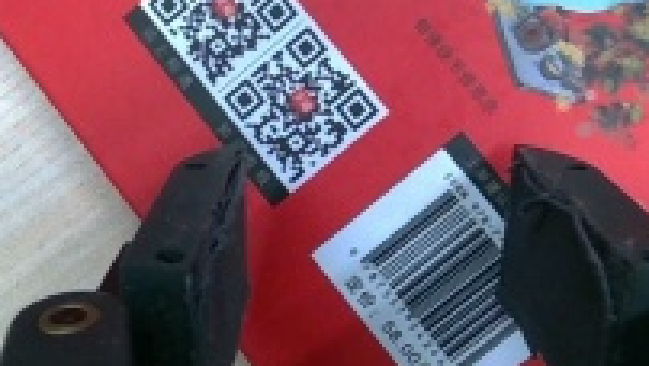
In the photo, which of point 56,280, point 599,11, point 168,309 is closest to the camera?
point 168,309

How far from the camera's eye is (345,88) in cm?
9.8

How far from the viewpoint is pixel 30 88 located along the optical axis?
0.13 metres

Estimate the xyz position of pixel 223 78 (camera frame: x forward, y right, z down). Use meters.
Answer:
(0.100, -0.015, -0.015)

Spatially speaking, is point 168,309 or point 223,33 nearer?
point 168,309

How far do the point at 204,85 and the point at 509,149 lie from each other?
4.4cm

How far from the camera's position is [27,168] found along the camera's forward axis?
0.419 feet

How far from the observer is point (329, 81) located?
0.10m

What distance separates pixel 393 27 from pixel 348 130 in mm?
16

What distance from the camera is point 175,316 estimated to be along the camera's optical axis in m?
0.07

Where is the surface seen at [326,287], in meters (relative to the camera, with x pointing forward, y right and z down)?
(0.098, 0.000, 0.015)

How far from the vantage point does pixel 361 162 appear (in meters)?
0.10

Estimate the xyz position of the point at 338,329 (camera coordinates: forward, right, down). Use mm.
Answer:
(98, 2, 21)

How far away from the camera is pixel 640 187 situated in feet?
0.31

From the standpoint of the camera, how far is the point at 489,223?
0.10 m

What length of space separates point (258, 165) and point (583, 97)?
4.6 centimetres

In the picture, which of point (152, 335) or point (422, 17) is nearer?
point (152, 335)

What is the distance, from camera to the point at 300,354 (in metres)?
0.10

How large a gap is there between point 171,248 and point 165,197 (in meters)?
0.01

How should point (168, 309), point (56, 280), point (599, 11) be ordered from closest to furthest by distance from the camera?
point (168, 309)
point (599, 11)
point (56, 280)

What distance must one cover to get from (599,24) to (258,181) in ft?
0.17
